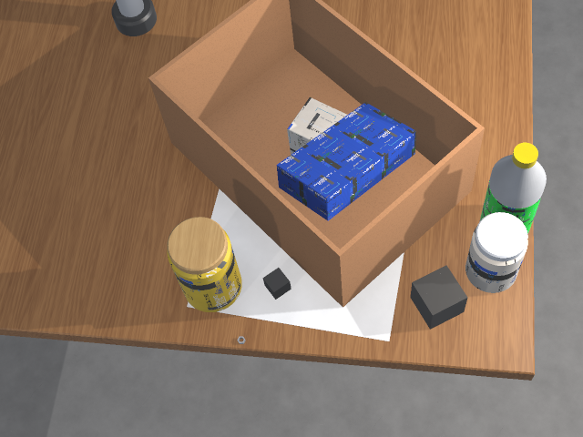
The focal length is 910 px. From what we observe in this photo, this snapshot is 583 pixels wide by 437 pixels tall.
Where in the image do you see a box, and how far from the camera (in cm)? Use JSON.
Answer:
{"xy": [346, 160], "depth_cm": 120.1}

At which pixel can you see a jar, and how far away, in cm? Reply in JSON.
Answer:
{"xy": [204, 264], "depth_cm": 115.4}

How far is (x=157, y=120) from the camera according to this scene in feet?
4.703

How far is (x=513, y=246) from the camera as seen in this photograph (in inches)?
45.84

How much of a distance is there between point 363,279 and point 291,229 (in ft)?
0.413

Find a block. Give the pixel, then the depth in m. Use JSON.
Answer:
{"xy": [438, 297], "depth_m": 1.208}

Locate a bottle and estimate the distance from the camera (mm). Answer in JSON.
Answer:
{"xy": [516, 185], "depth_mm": 1155}

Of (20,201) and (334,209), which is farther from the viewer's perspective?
(20,201)

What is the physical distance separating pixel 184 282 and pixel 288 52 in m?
0.464

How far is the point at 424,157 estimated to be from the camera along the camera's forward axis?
53.70 inches

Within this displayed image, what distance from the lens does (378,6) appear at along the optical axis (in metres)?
1.504

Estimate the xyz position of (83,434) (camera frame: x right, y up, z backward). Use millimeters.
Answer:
(-423, -440, -1856)

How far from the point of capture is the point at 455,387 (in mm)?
1845

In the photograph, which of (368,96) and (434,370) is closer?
(434,370)

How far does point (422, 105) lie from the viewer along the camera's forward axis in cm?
126.1

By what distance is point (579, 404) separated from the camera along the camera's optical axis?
5.941ft

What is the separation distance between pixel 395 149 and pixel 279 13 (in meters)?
0.309

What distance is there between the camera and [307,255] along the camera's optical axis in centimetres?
123.1

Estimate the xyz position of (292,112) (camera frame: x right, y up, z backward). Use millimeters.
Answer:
(2, 164, -1417)

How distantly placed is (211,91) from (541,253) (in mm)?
915
